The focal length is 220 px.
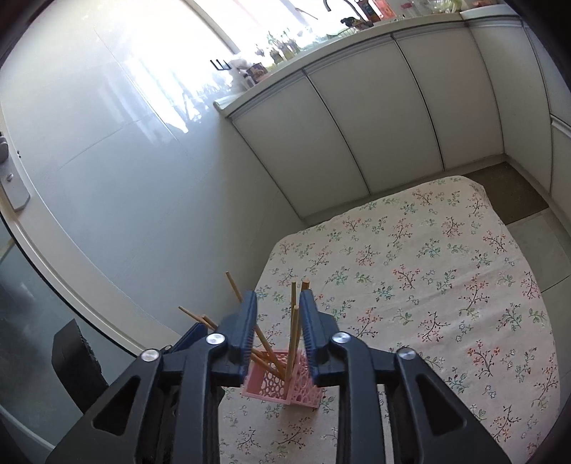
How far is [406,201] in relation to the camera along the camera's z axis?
46.0 cm

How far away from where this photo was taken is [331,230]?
1.865 feet

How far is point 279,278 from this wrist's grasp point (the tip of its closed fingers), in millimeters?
430

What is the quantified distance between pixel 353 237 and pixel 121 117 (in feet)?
2.420

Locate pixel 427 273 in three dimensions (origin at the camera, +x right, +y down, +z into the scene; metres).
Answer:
(0.267, 0.058, 0.326)

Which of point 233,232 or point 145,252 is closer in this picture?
point 145,252

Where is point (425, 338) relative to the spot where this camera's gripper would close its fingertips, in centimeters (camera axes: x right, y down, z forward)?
(21.9, 11.0, 12.1)

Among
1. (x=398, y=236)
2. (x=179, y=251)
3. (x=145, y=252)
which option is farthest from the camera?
(x=179, y=251)

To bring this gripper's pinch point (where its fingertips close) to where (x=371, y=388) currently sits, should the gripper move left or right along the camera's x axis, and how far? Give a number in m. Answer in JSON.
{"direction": "right", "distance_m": 0.028}

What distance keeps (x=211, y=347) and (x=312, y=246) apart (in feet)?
1.672

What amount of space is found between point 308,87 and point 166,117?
1.811ft

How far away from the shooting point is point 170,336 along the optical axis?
0.343 meters

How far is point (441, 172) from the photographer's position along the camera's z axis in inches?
30.73

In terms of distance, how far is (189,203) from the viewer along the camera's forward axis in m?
0.619

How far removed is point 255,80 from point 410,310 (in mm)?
1386

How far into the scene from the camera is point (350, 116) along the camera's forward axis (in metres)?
0.752

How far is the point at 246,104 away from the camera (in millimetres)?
815

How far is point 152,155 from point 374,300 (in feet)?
2.213

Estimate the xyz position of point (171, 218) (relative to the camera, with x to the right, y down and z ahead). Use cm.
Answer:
(-29.8, -6.3, 55.1)

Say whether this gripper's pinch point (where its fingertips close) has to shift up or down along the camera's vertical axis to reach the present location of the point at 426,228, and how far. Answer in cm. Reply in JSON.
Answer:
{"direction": "up", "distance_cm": 6.2}

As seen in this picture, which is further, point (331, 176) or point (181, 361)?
point (331, 176)

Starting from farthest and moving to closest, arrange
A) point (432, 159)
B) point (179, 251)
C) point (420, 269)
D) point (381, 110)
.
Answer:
point (432, 159)
point (381, 110)
point (179, 251)
point (420, 269)

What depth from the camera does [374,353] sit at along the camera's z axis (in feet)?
0.239

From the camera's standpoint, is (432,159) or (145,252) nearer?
(145,252)

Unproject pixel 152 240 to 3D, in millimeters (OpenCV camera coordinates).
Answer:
(-321, -3, 490)

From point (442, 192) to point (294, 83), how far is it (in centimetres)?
68.2

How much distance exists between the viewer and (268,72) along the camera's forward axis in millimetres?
1125
